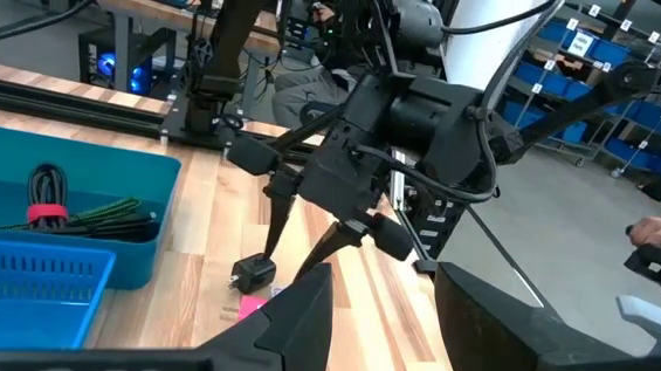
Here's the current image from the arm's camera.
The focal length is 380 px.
If someone said the camera shows the black plug block @ (253, 270) on the gripper's left, would you disagree or agree?
agree

If someone said the camera shows the black plug block @ (253, 270) on the gripper's right, would you agree or disagree?
disagree

